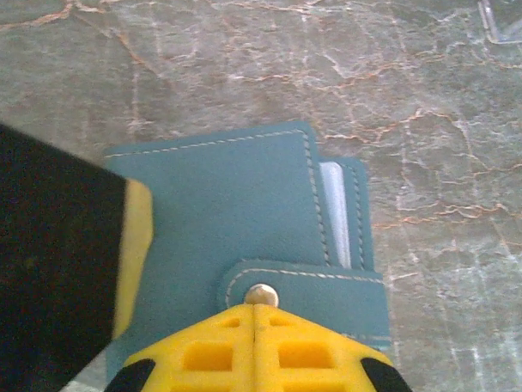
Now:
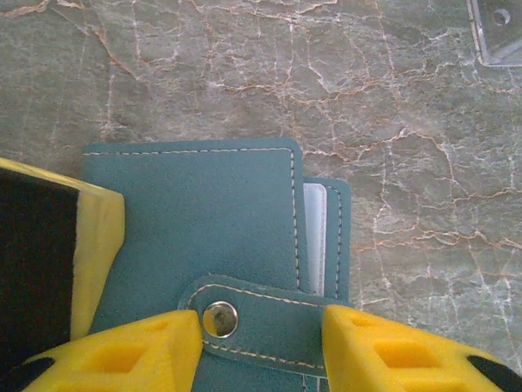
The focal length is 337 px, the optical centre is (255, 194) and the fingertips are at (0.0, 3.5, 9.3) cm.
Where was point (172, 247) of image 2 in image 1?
[203, 235]
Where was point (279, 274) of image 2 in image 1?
[307, 250]
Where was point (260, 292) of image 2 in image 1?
[295, 270]
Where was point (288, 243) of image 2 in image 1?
[313, 220]
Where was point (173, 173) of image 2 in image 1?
[196, 165]
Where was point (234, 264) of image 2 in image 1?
[264, 245]
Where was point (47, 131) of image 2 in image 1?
[78, 130]
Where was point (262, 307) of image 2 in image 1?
[298, 283]
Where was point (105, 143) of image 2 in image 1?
[129, 142]
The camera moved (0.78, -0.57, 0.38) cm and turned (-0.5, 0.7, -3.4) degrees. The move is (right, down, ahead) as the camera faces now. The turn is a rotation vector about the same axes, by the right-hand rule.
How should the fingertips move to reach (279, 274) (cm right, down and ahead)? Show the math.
Match in image 1: (307, 250)
Lens distortion: small
With the camera's turn undone = (307, 250) rotated by (0.5, -0.7, 3.4) degrees = (299, 250)
Shift in y = 250 − 274 = -24 px
Pixels from centre = 250 − 194 = 56 px
Depth = (focal length × move down − pixels from centre × move ahead) / shift = (337 × (-0.57) − 56 × 0.38) / (-24) = (-192.09 − 21.28) / (-24) = -213.37 / (-24) = 8.9 cm
Right of the camera = (x − centre x) × depth / focal length = (279 − 255) × 8.9 / 337 = 0.6 cm
Down from the camera = (y − centre y) × depth / focal length = (274 − 194) × 8.9 / 337 = 2.1 cm
From the fingertips = (right, down, depth) − fingertips = (0.6, 2.1, 8.9) − (0.0, 3.5, 9.3) = (0.6, -1.4, -0.4) cm
Is that point where the fingertips would close? maybe
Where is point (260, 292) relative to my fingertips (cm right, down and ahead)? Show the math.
Match in image 1: (295, 270)
Lens distortion: small
With the camera's turn undone = (295, 270) rotated by (0.5, -0.7, 3.4) degrees = (286, 269)
Shift in x = 286 − 260 = 26 px
Pixels from centre = 286 − 255 = 31 px
Depth = (focal length × move right − pixels from centre × move ahead) / shift = (337 × 0.78 − 31 × 0.38) / 26 = (262.86 − 11.78) / 26 = 251.08 / 26 = 9.7 cm
Right of the camera = (x − centre x) × depth / focal length = (260 − 255) × 9.7 / 337 = 0.1 cm
Down from the camera = (y − centre y) × depth / focal length = (292 − 194) × 9.7 / 337 = 2.8 cm
From the fingertips = (right, down, depth) − fingertips = (0.1, 2.8, 9.7) − (0.0, 3.5, 9.3) = (0.1, -0.7, 0.4) cm
Is that point where the fingertips would close? maybe
